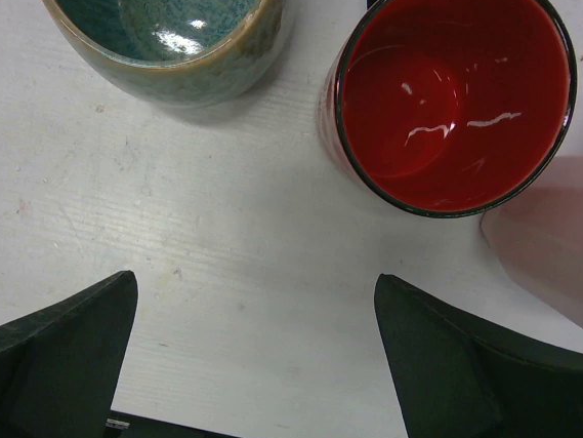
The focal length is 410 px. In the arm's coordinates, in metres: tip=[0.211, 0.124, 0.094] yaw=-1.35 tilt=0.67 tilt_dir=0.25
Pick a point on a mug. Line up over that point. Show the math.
Mug: at (446, 108)
Going straight down, the gripper lands at: (261, 230)
Error right in the picture ≈ 0.102 m
Error up in the picture ≈ 0.070 m
Picture right, in the arm's axes = (cos(yaw), sin(yaw)) = (cos(-1.35), sin(-1.35)) = (0.219, -0.976)
Picture up, in the arm's axes = (-sin(yaw), cos(yaw)) = (0.976, 0.219)
Move = error right × picture right + error up × picture up = 0.102 × (0.219, -0.976) + 0.070 × (0.976, 0.219) = (0.091, -0.084) m
Goal = tip + move = (0.211, 0.124) + (0.091, -0.084) = (0.302, 0.040) m
Distance to move = √(0.091² + (-0.084)²) = 0.124 m
Lined up to begin with (within 0.02 m)? 0.124 ≥ 0.02, so no
